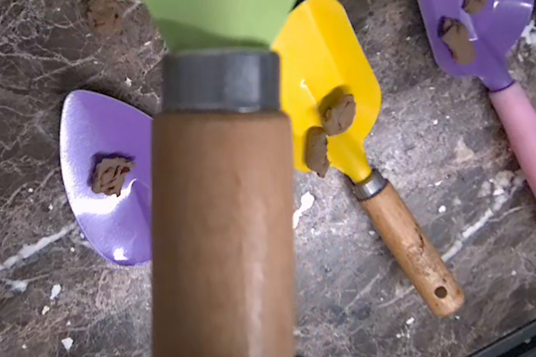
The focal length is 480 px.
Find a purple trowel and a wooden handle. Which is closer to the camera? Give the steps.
Purple trowel: pixel (107, 130), depth ≈ 25.7 cm
Wooden handle: pixel (221, 157), depth ≈ 6.8 cm
Compare the depths: 6.8 < 25.7
Closer to the camera: wooden handle
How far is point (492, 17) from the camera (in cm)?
28.7
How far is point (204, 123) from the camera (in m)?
0.07
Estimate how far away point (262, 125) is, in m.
0.07
